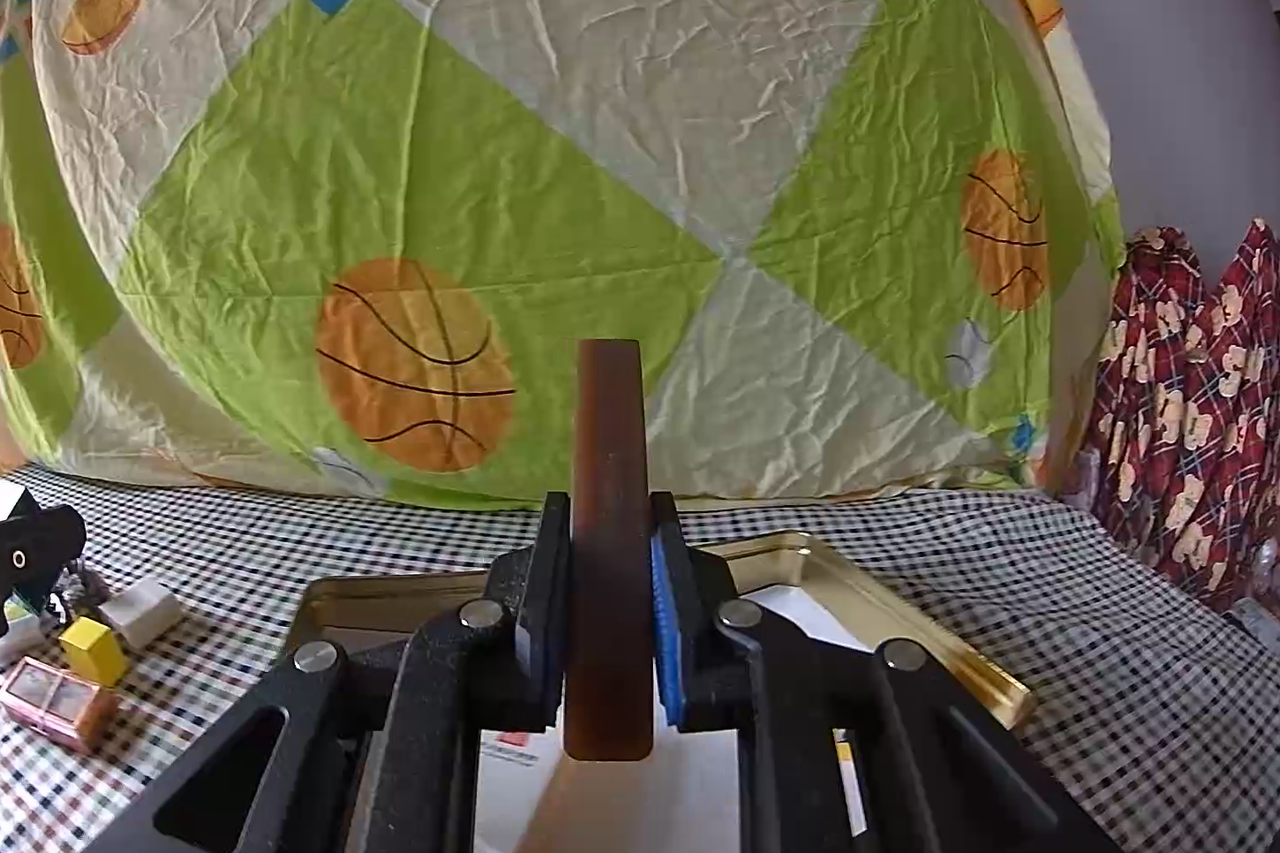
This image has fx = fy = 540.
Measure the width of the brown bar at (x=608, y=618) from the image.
0.015 meters
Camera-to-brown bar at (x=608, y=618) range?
0.096 meters
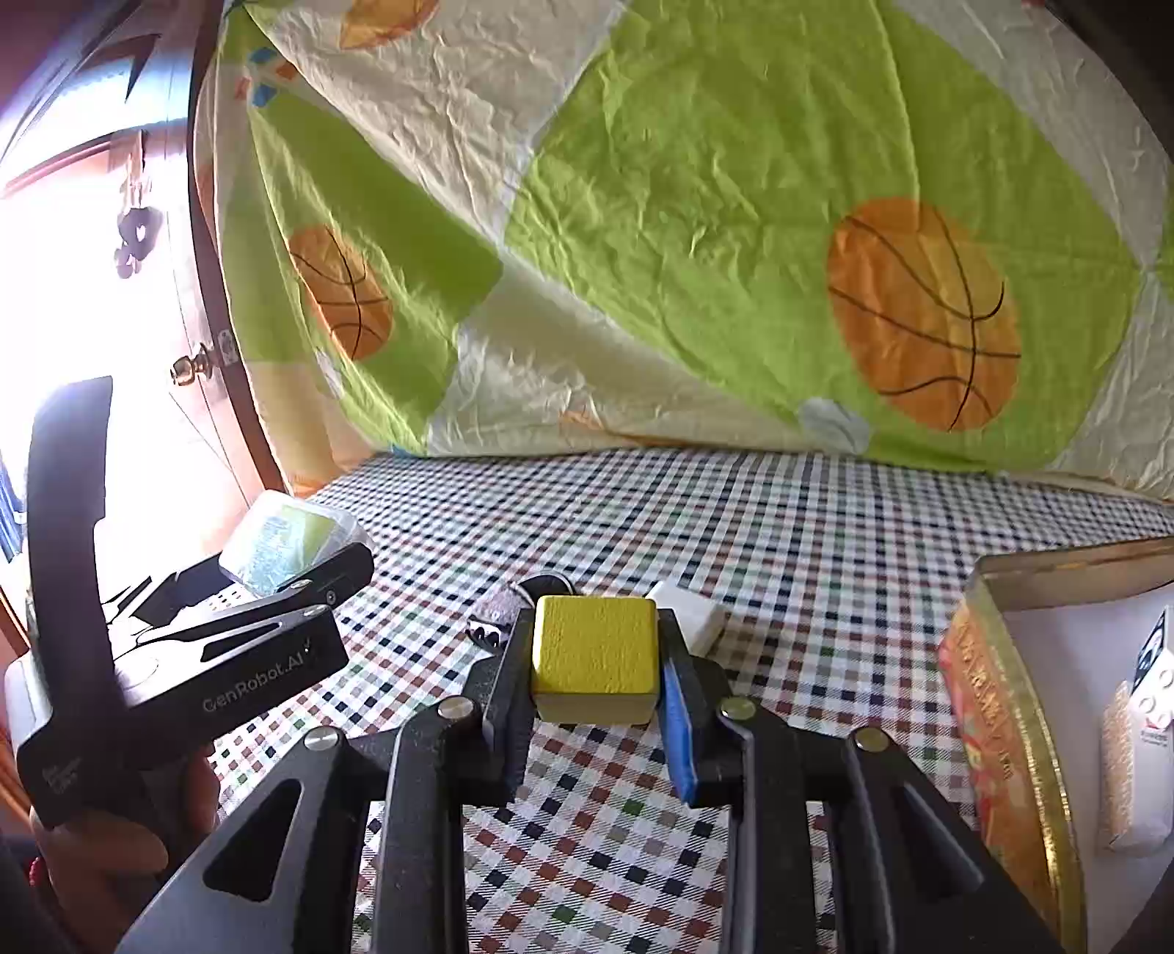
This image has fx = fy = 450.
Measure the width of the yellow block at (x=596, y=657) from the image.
0.028 meters
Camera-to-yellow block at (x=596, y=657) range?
0.096 meters
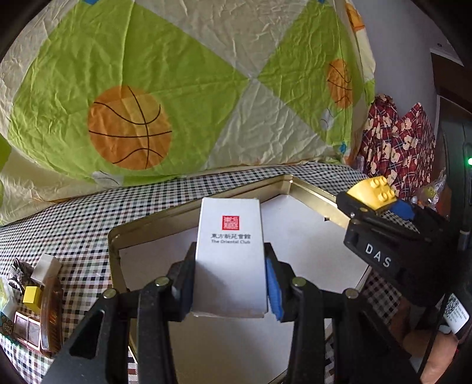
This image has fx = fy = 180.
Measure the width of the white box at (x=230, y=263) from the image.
0.040 meters
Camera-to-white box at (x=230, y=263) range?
0.099 meters
